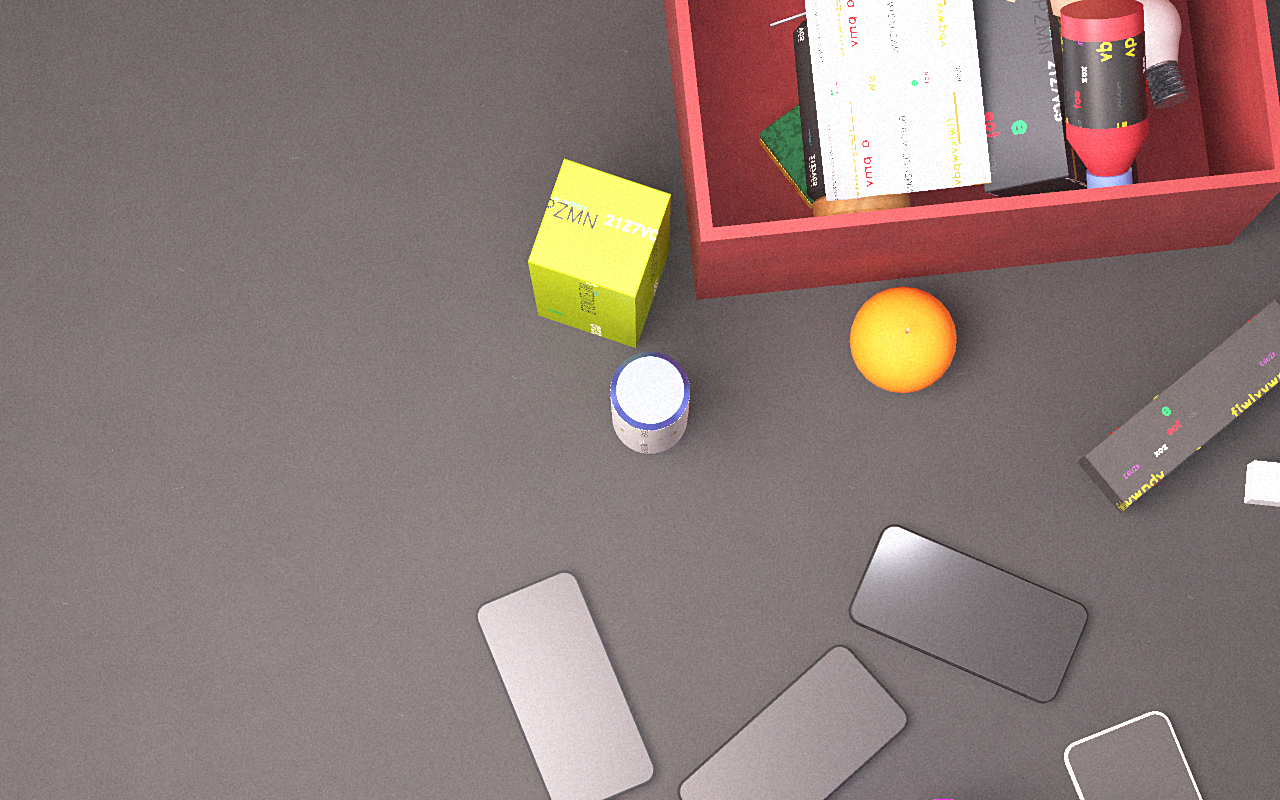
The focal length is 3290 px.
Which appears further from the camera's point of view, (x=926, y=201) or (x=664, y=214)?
(x=926, y=201)

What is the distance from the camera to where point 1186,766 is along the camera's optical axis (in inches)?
89.47

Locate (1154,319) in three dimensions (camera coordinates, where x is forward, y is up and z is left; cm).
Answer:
(232.4, 5.7, -36.3)

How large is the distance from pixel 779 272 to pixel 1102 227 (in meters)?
0.22

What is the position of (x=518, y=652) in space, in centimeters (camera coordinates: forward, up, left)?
(228.4, -17.5, 8.4)

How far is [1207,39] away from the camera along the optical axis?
2292 mm

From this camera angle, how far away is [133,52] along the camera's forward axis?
235.3 centimetres

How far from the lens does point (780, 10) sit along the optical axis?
92.63 inches

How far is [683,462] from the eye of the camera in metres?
2.31

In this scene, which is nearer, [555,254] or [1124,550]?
[555,254]

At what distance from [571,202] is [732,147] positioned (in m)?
0.25

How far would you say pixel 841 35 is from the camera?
216.0 centimetres

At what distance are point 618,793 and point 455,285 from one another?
37.5cm

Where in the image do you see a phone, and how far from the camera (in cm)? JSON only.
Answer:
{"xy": [804, 737], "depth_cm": 227.6}

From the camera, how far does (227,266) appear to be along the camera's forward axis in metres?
2.33

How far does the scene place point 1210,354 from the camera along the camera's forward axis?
228.0 cm

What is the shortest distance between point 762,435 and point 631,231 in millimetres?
252
